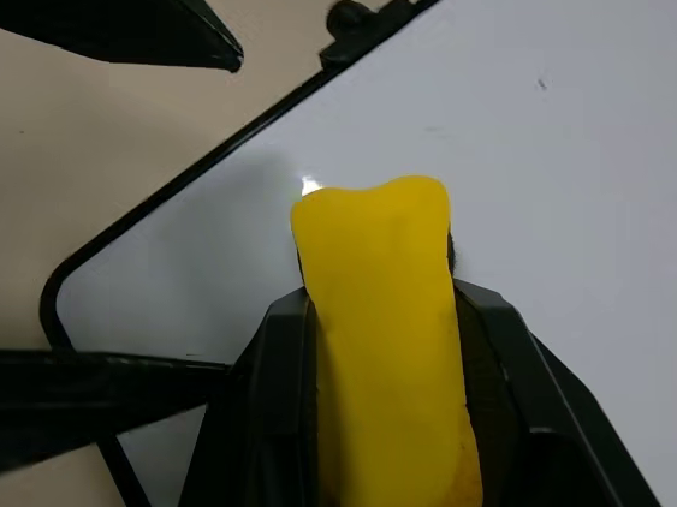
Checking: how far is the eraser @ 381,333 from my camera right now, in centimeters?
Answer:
8.8
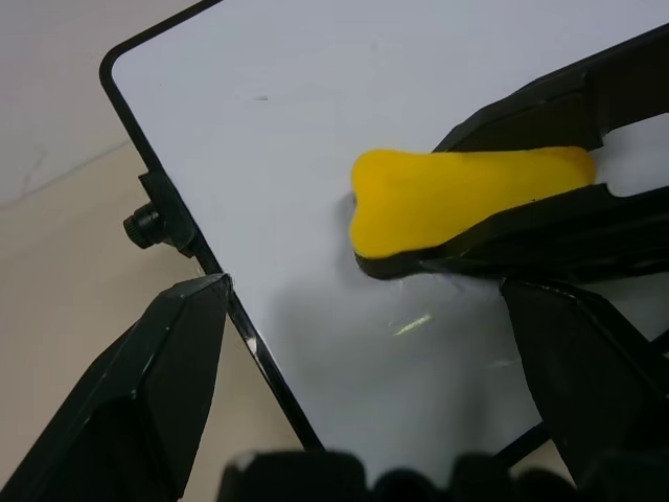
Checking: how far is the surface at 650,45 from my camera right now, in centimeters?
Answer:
8.8
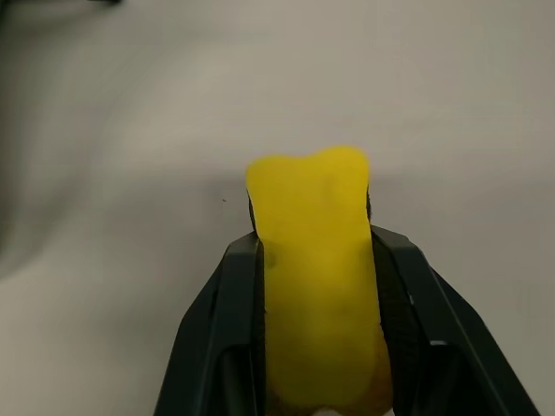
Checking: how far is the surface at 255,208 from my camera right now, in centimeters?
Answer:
9.8
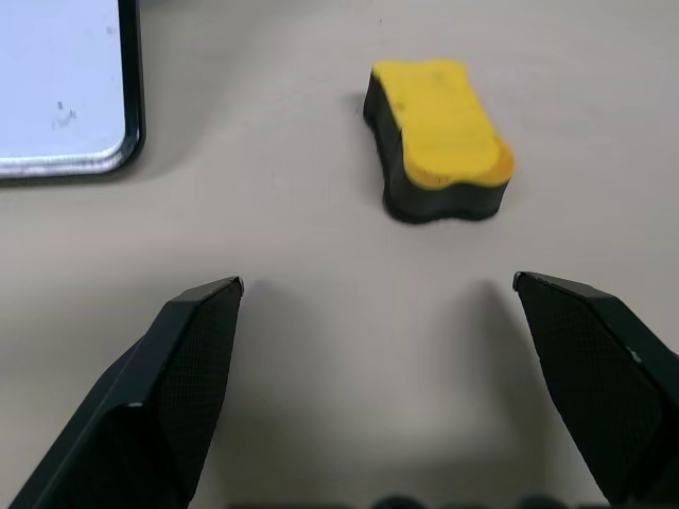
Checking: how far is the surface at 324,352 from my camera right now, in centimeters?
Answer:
10.1
